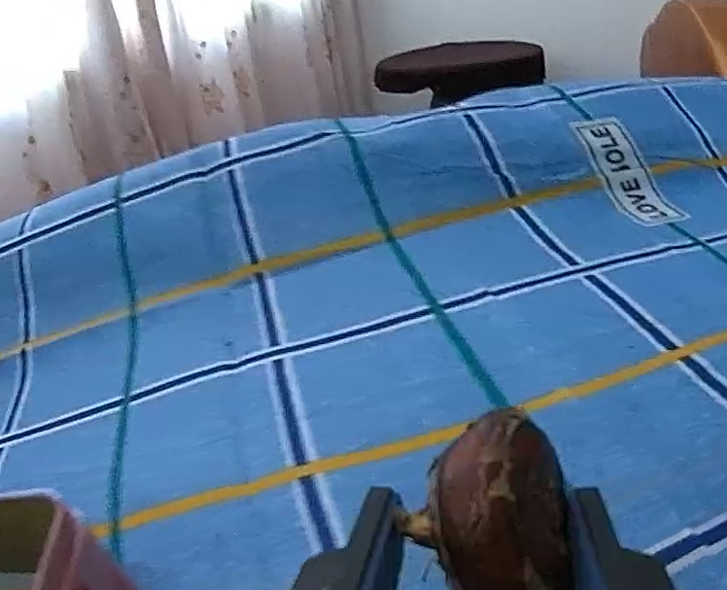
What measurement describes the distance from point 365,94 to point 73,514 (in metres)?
2.42

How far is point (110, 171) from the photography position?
1.31 meters

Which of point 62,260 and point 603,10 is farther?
point 603,10

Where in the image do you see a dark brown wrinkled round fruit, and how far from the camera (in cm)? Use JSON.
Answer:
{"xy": [505, 528], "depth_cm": 8.8}

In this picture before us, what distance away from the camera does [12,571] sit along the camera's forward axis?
181mm

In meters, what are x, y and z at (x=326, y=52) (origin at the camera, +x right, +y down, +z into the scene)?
(-0.170, -0.911, 2.110)

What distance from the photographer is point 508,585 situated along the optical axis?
0.286ft

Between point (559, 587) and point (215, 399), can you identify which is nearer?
point (559, 587)

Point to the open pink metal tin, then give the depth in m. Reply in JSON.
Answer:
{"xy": [44, 567], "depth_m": 0.130}

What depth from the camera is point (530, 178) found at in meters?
0.35

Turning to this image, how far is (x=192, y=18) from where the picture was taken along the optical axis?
1.50 metres

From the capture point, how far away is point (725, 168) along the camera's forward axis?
351mm

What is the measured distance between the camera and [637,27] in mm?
2026

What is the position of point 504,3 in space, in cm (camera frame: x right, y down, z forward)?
(52.0, -120.6, 217.7)

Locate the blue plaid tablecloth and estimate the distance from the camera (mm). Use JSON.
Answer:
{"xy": [267, 314], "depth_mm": 304}

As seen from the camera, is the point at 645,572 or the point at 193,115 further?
the point at 193,115

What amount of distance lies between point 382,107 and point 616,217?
88.74 inches

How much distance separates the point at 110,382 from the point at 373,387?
14.2 centimetres

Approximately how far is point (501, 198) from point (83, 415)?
0.858 feet

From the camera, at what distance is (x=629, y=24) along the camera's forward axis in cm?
203.4
